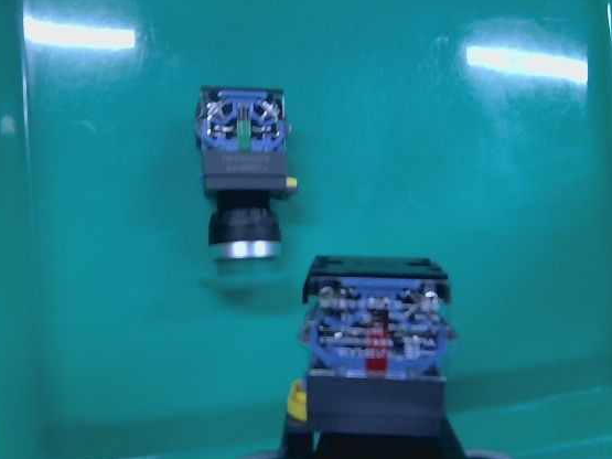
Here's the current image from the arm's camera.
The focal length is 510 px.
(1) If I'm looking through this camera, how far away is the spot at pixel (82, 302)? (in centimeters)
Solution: 21.8 centimeters
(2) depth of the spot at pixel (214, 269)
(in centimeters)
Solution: 22.8 centimeters
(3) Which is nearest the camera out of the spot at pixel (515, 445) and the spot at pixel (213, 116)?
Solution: the spot at pixel (213, 116)
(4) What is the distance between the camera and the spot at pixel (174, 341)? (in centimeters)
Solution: 22.5 centimeters
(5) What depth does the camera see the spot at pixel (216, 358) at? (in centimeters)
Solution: 22.8 centimeters
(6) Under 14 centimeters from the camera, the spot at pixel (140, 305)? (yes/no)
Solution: no
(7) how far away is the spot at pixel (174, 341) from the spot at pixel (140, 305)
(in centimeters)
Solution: 2.2 centimeters
